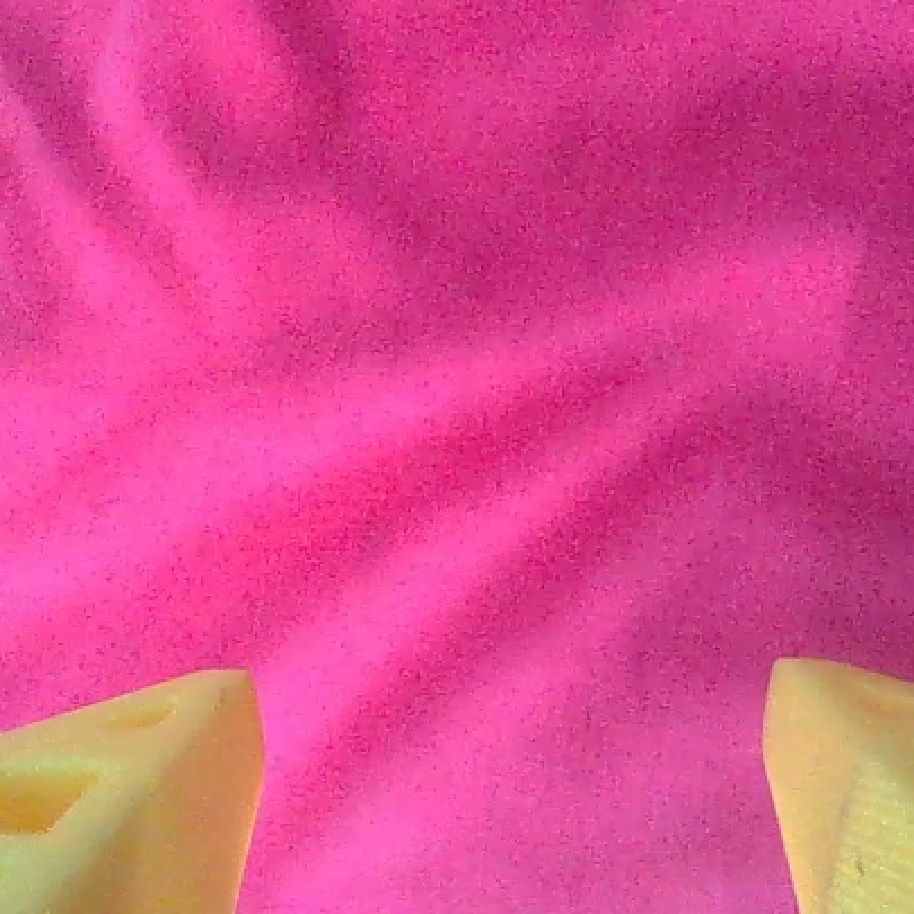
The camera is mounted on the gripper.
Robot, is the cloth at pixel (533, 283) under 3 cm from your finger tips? no
